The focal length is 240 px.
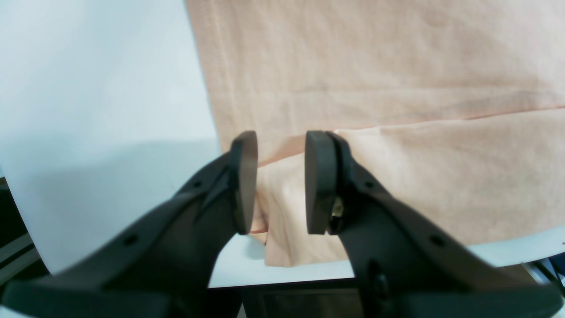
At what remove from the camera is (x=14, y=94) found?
21.2 cm

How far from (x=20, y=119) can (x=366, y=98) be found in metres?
0.31

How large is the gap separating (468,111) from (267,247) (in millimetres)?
170

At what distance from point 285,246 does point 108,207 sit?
17.2 centimetres

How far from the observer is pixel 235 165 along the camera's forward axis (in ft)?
0.29

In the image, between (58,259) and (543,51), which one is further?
(58,259)

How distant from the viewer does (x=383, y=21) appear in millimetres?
145

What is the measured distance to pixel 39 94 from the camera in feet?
0.68

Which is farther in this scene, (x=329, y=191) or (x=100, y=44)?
(x=100, y=44)

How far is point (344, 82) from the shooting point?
0.515 feet

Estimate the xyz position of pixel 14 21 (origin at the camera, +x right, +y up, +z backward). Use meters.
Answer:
(-0.227, 0.117, -0.192)

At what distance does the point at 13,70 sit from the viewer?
206 mm

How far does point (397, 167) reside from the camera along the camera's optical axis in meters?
0.17

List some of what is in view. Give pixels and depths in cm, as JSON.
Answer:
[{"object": "t-shirt", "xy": [397, 88], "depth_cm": 15.4}, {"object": "bare glossy white tabletop", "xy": [97, 101], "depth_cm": 19.5}]

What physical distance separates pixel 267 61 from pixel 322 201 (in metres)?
0.11

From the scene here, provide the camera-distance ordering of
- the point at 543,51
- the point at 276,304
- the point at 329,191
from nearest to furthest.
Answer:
1. the point at 329,191
2. the point at 543,51
3. the point at 276,304

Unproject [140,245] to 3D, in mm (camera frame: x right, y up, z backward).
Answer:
(-36, -21, -59)

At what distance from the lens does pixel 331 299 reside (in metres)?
0.55
